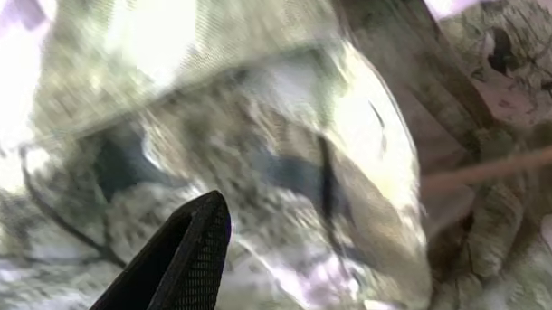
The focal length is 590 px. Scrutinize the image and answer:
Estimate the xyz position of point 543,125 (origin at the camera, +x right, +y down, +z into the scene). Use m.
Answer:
(0.169, -0.020, 0.358)

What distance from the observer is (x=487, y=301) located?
1.070ft

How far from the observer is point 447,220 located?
13.28 inches

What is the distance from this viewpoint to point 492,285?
33.1cm

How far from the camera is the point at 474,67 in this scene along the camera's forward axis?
0.413 metres

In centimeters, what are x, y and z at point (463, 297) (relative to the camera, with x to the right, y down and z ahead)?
(10.9, 8.4, 33.0)

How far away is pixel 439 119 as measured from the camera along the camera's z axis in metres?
0.350

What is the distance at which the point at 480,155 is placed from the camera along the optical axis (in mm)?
357

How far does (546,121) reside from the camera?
361mm

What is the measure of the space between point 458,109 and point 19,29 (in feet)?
1.025

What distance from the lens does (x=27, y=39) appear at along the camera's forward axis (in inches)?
18.26

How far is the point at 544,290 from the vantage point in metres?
0.322

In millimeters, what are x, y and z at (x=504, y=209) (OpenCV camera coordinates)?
(141, 33, 349)
